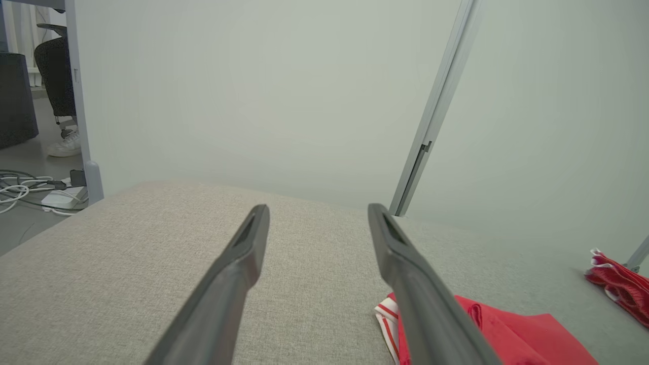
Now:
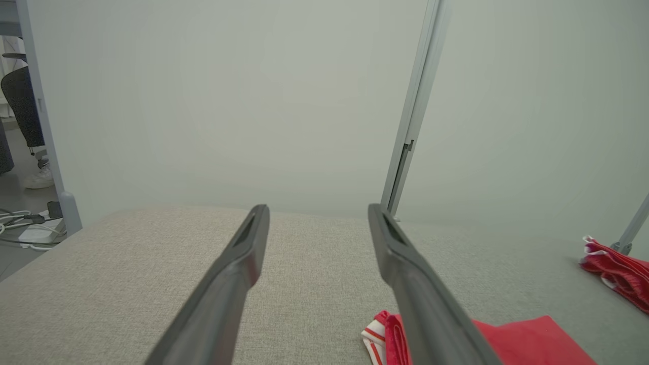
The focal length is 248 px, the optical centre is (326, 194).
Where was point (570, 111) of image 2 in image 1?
[591, 126]
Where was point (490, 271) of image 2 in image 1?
[496, 271]
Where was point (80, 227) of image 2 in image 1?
[101, 196]
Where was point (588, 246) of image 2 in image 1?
[595, 258]
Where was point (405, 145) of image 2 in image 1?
[423, 145]
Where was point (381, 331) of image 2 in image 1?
[393, 308]
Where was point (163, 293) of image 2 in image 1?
[193, 256]
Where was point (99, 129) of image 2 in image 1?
[130, 103]
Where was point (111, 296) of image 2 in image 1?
[146, 254]
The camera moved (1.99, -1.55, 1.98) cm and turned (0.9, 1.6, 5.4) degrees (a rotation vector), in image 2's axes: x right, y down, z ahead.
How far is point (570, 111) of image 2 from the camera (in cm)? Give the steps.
In image 1: (591, 126)
Lens distortion: too large to triangulate
Estimated depth ≈ 73.6 cm
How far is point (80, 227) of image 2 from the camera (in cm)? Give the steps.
In image 1: (101, 196)
Lens distortion: too large to triangulate
Estimated depth ≈ 73.9 cm
